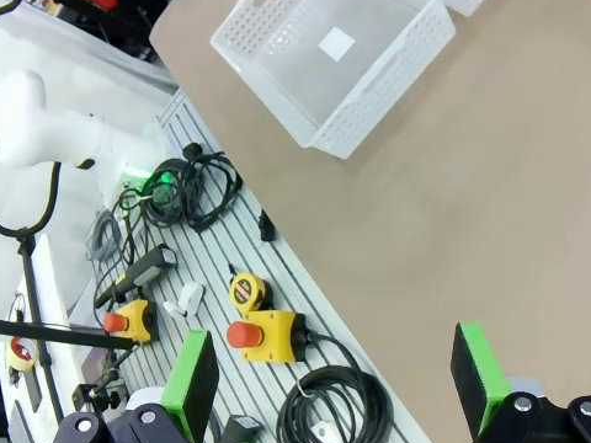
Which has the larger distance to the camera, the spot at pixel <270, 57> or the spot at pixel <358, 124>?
spot at pixel <270, 57>
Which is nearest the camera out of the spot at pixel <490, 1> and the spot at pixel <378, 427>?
spot at pixel <490, 1>
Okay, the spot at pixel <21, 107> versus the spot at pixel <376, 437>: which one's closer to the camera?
spot at pixel <376, 437>
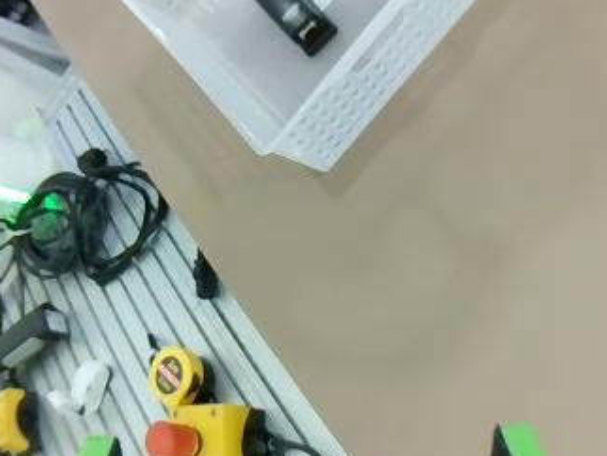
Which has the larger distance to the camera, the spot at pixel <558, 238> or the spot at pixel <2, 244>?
spot at pixel <2, 244>
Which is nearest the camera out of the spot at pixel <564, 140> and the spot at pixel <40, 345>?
spot at pixel <564, 140>
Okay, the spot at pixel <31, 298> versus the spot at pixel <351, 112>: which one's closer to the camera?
spot at pixel <351, 112>
